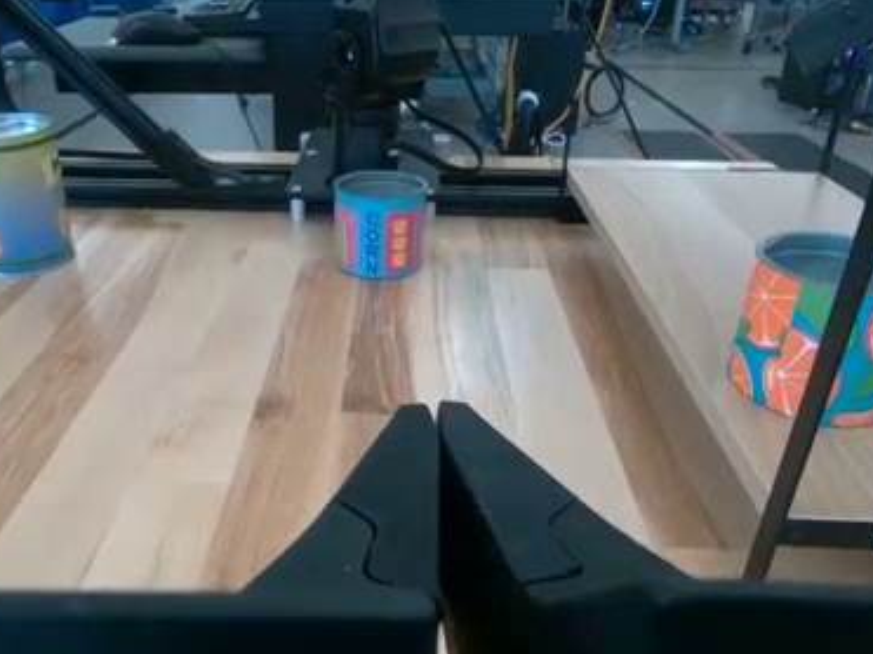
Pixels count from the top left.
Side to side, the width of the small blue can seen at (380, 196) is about 6.1 cm.
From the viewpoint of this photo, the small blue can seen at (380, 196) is 53.2 cm away.
